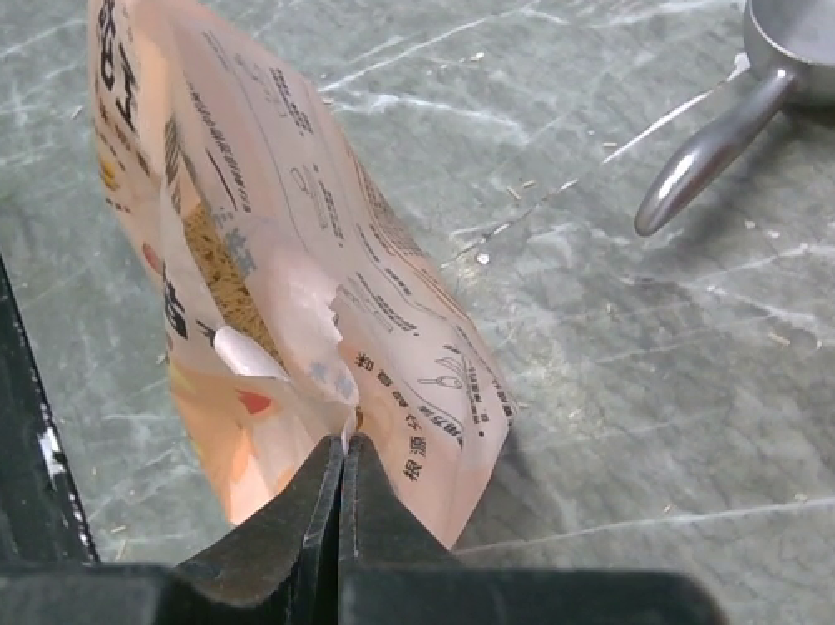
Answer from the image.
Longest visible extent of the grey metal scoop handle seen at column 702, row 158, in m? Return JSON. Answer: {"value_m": 0.098}
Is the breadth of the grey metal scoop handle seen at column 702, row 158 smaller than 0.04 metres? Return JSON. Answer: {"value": true}
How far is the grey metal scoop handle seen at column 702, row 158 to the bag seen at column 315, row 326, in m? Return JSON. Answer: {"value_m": 0.205}
